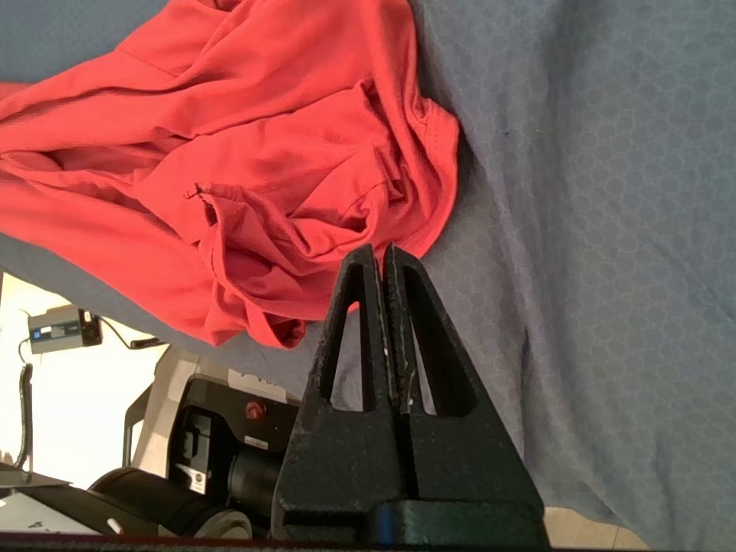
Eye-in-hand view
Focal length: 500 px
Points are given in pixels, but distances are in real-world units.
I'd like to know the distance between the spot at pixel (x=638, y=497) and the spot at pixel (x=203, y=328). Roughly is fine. 244mm
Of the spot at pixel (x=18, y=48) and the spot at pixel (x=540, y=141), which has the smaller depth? The spot at pixel (x=540, y=141) is the nearer one.
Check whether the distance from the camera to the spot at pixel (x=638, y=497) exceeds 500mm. no
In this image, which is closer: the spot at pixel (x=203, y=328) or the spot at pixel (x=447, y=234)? The spot at pixel (x=447, y=234) is closer.
